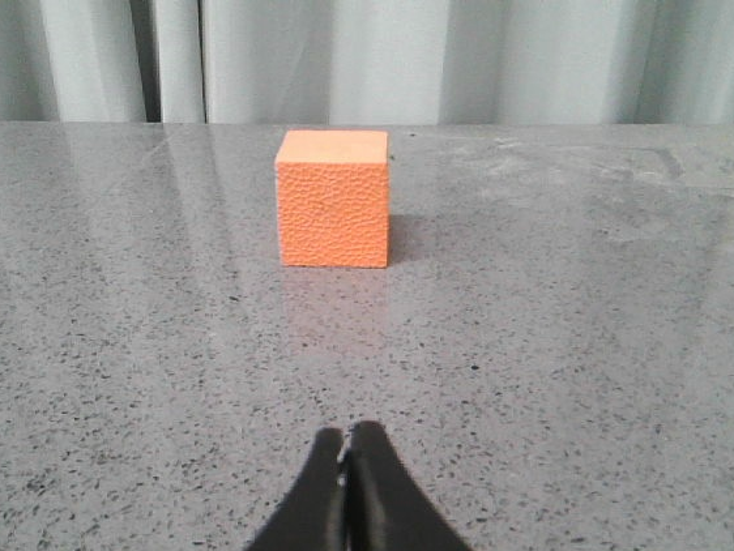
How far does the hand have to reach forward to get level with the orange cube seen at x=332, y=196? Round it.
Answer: 0.24 m
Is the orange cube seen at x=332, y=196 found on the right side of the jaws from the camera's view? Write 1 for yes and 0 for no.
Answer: 0
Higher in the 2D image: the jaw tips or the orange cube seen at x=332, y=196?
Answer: the orange cube seen at x=332, y=196
